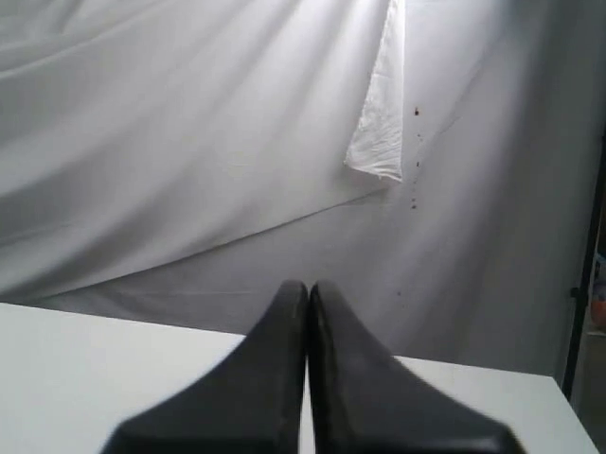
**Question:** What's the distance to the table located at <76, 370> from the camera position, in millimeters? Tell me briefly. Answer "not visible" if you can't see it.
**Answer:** Depth: 652mm.

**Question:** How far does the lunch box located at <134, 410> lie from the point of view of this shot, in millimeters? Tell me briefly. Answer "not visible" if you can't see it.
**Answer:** not visible

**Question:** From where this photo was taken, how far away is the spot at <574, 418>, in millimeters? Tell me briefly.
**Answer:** 615mm, roughly.

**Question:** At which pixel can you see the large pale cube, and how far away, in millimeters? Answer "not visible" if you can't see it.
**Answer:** not visible

